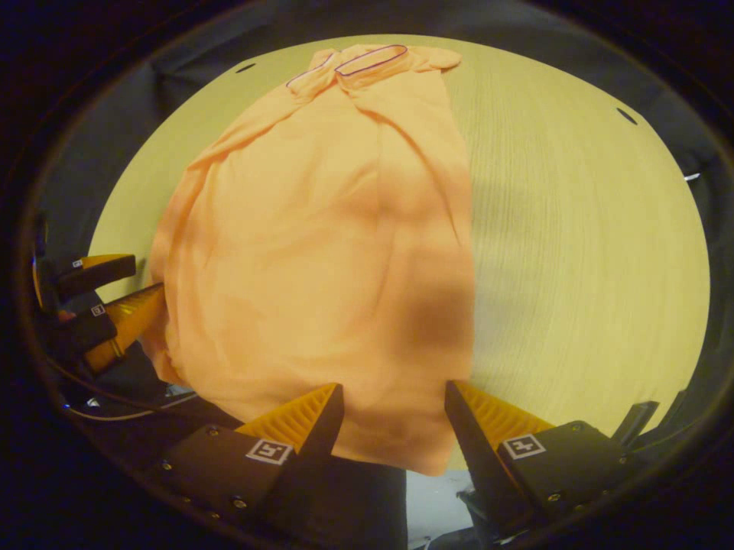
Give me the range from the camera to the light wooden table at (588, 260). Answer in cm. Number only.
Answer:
12.1
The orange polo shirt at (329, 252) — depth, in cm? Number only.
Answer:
14.6
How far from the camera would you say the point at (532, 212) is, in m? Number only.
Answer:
0.136
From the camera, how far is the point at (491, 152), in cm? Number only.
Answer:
15.1
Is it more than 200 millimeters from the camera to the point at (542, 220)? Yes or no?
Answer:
No
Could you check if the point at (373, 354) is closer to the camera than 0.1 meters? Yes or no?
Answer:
No
